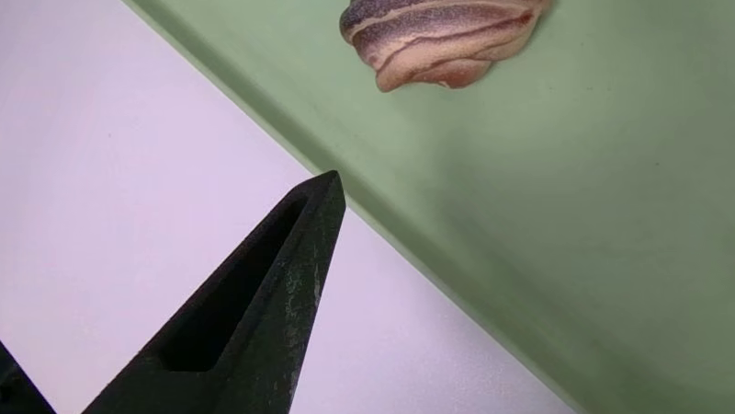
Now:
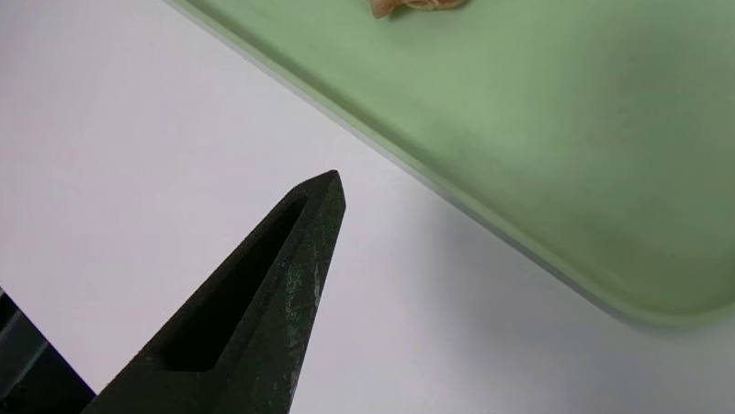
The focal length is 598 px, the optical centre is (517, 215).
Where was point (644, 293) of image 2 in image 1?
out of view
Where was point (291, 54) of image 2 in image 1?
[289, 110]
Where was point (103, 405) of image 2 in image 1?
on the gripper
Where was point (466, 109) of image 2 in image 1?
[471, 196]
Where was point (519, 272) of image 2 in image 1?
[516, 382]
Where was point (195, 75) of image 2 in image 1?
[186, 118]
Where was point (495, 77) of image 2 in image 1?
[505, 165]
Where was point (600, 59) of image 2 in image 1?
[619, 159]
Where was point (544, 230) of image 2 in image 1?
[545, 342]
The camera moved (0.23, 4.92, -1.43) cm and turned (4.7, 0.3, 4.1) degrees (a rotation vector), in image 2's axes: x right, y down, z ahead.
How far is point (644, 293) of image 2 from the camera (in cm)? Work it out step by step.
In image 1: out of view, so can't triangulate
Depth ~ 18.5 cm
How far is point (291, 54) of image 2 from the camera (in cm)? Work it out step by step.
In image 1: (289, 110)
Lens distortion: small
With the camera's turn undone = (289, 110) rotated by (-4.7, -0.3, -4.1) degrees = (283, 176)
Disparity in y = 176 - 54 = 122 px
Pixels from centre = 176 - 215 = -39 px
Depth = (focal length * move down - pixels from centre * move ahead) / disparity = (598 * 4.92 - (-39) * (-1.43)) / 122 = (2942.16 - 55.77) / 122 = 2886.39 / 122 = 23.7 cm
